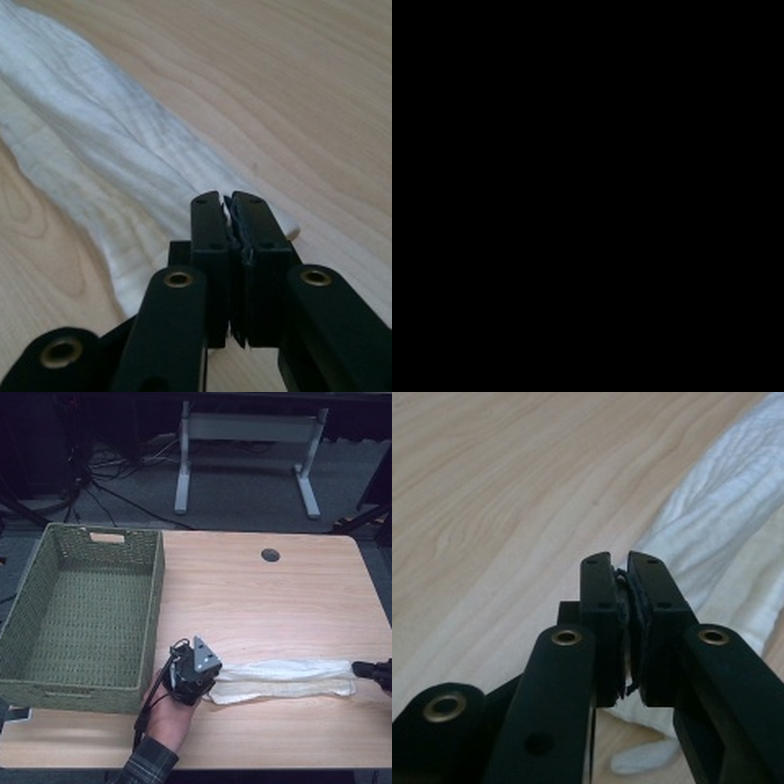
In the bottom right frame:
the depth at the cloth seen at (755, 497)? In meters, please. 0.193 m
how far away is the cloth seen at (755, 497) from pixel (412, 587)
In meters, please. 0.190 m
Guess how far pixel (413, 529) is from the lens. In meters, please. 0.206 m
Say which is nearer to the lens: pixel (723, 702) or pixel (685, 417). pixel (723, 702)
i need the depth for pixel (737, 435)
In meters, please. 0.228 m
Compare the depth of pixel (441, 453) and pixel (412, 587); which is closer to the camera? pixel (412, 587)
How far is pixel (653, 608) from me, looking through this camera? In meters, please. 0.081 m
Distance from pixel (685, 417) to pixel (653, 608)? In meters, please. 0.215 m
